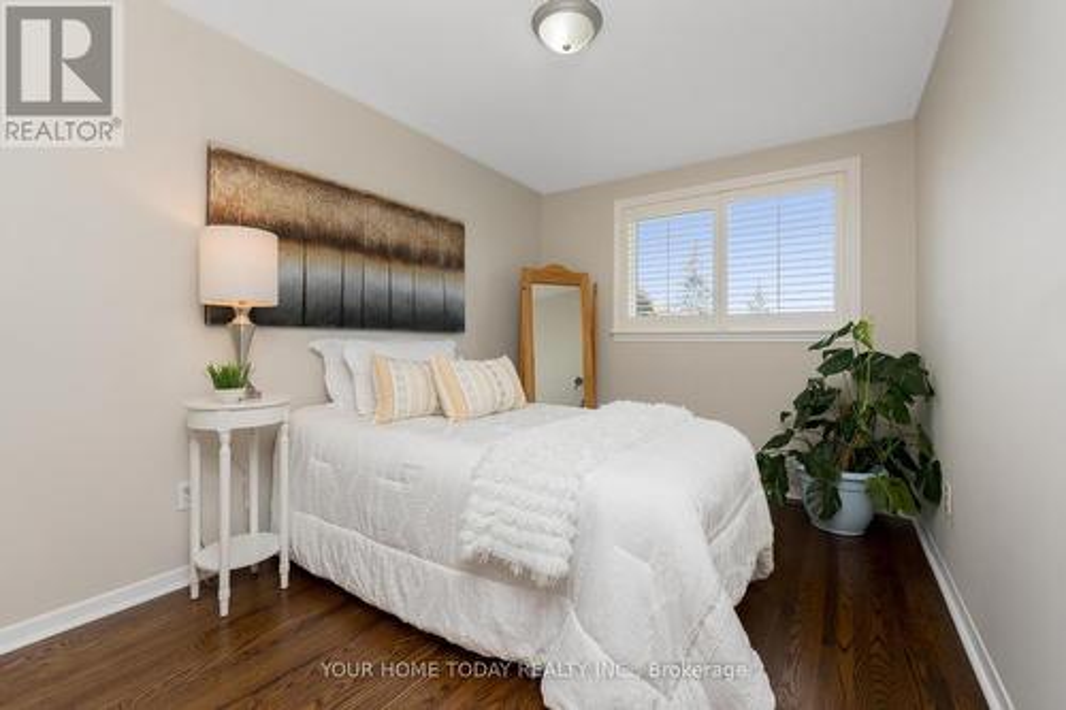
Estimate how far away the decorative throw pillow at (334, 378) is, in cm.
247.8
